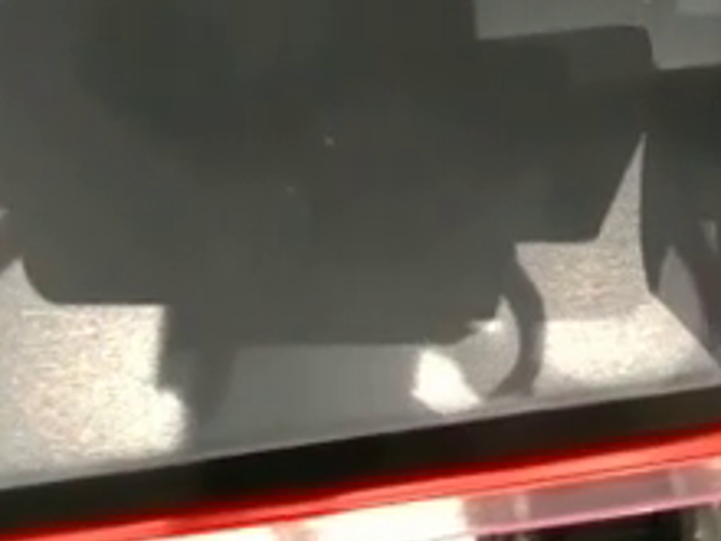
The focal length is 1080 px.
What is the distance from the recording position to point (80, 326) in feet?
0.539

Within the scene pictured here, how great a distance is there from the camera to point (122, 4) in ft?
0.458

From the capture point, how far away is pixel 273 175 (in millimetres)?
154

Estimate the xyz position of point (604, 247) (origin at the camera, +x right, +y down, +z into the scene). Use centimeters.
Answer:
(3.7, -0.3, 16.3)

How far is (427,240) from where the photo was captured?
0.161 meters

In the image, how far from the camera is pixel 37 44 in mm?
141

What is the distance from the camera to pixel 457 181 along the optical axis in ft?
0.512

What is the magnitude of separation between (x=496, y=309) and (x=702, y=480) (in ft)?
0.159

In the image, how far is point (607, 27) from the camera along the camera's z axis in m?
0.145

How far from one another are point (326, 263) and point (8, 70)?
5.4 centimetres

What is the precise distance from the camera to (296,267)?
16.1 cm

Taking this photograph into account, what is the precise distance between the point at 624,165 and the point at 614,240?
12 mm

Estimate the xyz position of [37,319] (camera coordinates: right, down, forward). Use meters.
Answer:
(-0.050, 0.008, 0.163)

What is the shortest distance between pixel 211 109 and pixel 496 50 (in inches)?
1.58

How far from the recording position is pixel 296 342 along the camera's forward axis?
17.0 cm

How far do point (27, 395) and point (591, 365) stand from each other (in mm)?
91

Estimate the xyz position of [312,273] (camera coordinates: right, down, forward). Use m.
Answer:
(-0.007, 0.001, 0.162)
